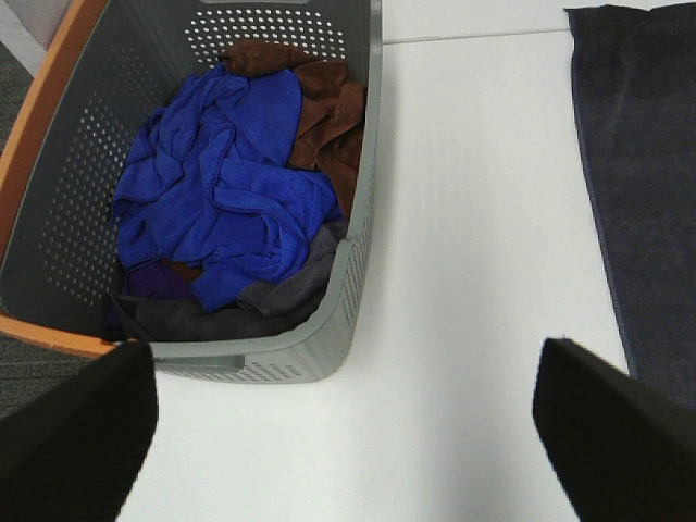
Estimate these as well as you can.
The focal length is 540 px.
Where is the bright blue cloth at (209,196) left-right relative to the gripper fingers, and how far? Left: 127 mm
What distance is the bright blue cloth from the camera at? Around 522 mm
